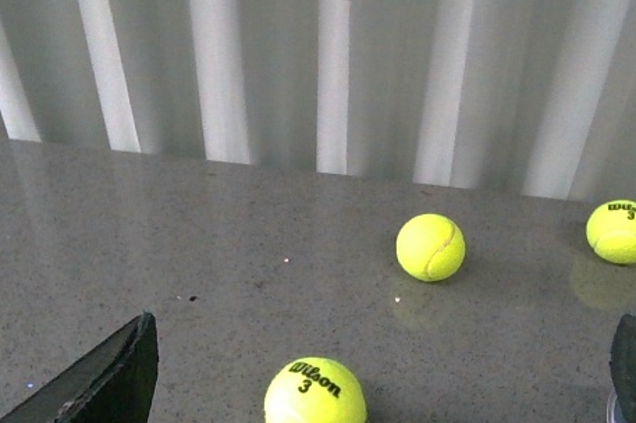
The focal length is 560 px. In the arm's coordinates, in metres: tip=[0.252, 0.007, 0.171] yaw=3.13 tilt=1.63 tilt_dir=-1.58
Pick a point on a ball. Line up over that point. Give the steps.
Ball: pixel (316, 408)
Spot straight below the gripper: below the image
Gap right in the image ≈ -0.011 m
Gap up in the image ≈ 0.178 m
Image right, in the arm's axes = (cos(yaw), sin(yaw)) = (cos(3.13), sin(3.13)) = (-1.000, 0.012)
Image up, in the arm's axes = (-sin(yaw), cos(yaw)) = (-0.012, -1.000)
Move = gap right * image right + gap up * image up = -0.011 * (-1.000, 0.012) + 0.178 * (-0.012, -1.000) = (0.009, -0.178) m
New position = tip + move = (0.252, 0.007) + (0.009, -0.178) = (0.261, -0.171) m
Length of the move = sqrt(0.009^2 + (-0.178)^2) = 0.178 m
Already lined up (within 0.02 m)? 0.178 >= 0.02, so no
